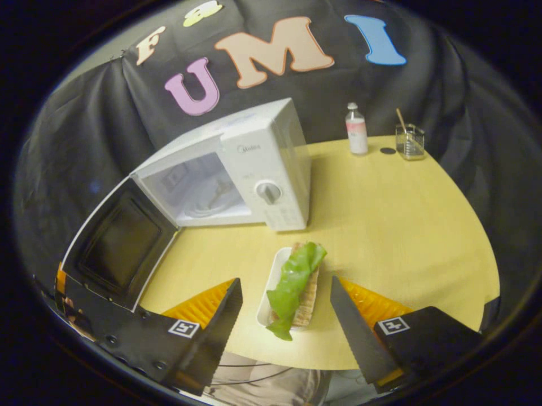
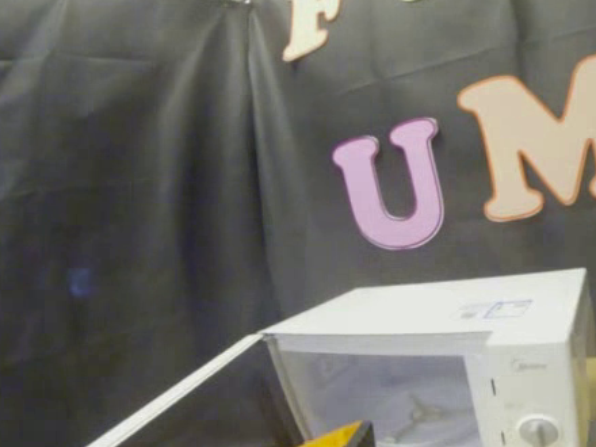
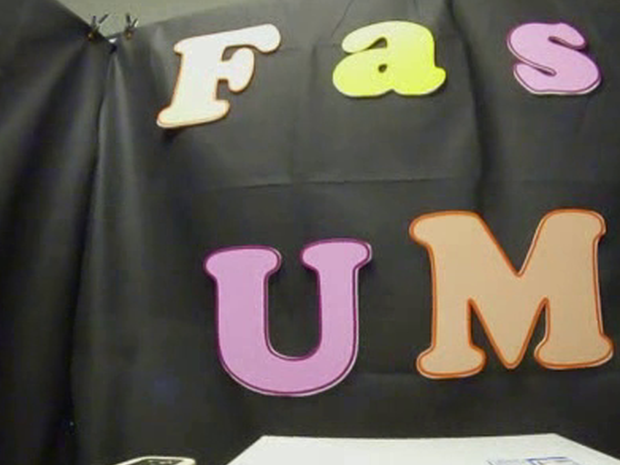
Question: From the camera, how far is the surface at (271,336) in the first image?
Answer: 21.2 centimeters

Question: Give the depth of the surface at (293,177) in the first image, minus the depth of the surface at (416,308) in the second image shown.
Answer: -26.0 centimeters

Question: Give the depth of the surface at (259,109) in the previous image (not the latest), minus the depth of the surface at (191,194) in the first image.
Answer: 71.3 centimeters

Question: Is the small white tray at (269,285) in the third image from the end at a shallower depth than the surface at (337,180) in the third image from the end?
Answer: yep

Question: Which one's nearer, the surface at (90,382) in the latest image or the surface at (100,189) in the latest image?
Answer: the surface at (90,382) in the latest image

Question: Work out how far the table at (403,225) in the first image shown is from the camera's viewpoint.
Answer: 28.7 centimeters

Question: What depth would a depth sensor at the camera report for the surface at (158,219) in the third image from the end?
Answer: 45.6 centimeters

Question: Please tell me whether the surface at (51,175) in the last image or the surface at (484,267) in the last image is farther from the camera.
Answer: the surface at (51,175) in the last image

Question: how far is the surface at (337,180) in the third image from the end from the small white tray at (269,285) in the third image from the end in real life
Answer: 35.7 centimeters

